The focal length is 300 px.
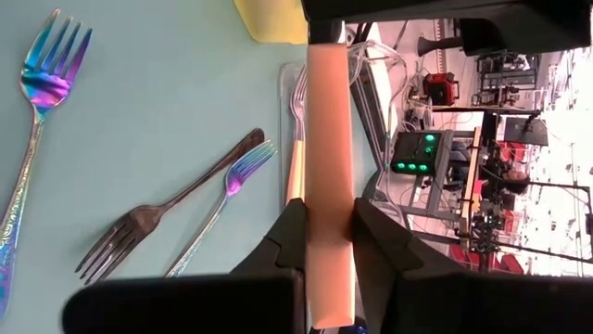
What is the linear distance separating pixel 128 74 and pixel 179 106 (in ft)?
0.15

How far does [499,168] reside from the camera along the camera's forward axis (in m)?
3.40

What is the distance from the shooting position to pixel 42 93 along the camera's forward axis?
6.73 inches

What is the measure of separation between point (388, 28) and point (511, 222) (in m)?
2.51

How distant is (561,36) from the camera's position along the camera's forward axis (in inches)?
3.46

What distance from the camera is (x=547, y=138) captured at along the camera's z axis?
331.4 centimetres

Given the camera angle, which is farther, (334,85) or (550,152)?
(550,152)

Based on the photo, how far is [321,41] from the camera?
0.08m

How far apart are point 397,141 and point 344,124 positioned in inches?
144.99

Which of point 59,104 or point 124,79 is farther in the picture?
point 124,79

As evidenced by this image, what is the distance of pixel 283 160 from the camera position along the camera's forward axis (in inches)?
14.51

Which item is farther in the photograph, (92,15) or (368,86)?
(368,86)

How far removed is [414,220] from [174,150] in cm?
357.2

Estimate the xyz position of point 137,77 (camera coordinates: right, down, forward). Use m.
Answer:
(-0.115, -0.064, 0.216)

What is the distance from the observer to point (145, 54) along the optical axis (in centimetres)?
22.0

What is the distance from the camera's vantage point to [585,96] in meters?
3.25

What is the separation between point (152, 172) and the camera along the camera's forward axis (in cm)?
23.2

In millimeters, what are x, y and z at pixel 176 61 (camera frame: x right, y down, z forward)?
(-96, -83, 241)

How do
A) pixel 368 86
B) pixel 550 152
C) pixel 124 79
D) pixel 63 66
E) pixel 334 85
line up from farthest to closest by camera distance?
pixel 550 152, pixel 368 86, pixel 124 79, pixel 63 66, pixel 334 85

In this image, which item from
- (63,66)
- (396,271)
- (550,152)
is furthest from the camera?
(550,152)

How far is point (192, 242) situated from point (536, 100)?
4396 millimetres

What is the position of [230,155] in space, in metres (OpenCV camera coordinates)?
(-0.064, -0.010, 0.295)

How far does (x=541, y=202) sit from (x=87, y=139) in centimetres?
420.7
